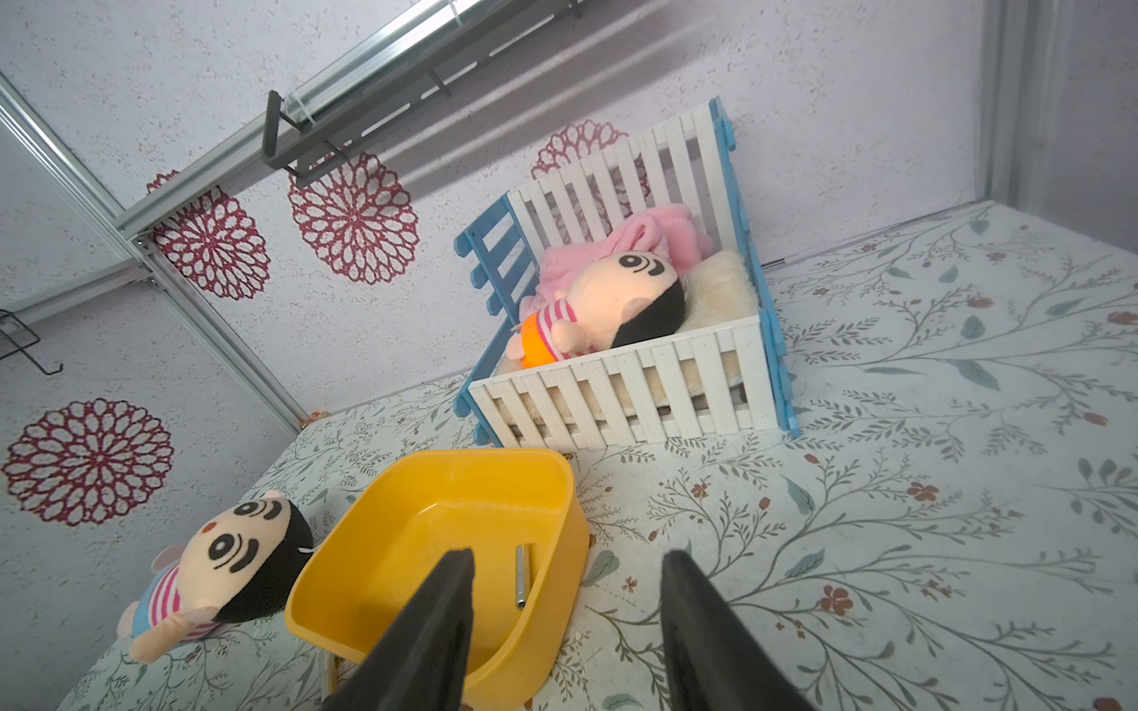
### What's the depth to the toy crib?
~15.3 inches

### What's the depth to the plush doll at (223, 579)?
~14.8 inches

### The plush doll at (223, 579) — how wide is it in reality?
~3.5 inches

